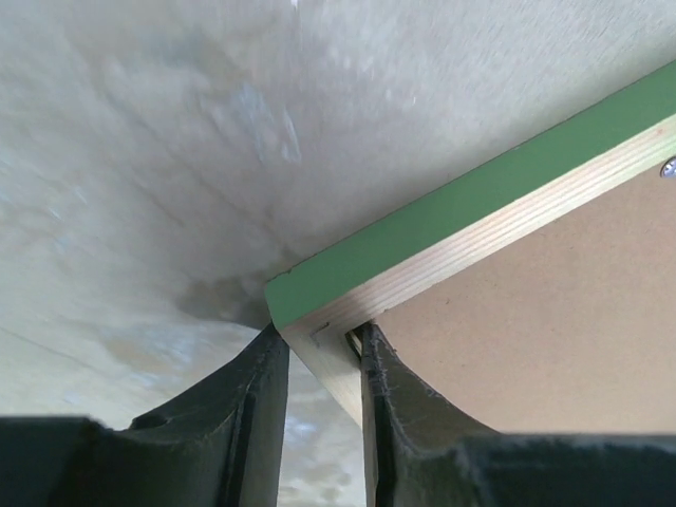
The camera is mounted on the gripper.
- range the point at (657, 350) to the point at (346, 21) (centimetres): 22.3
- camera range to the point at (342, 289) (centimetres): 12.7
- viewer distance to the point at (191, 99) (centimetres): 10.2
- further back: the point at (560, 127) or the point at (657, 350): point at (657, 350)
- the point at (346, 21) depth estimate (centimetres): 10.1
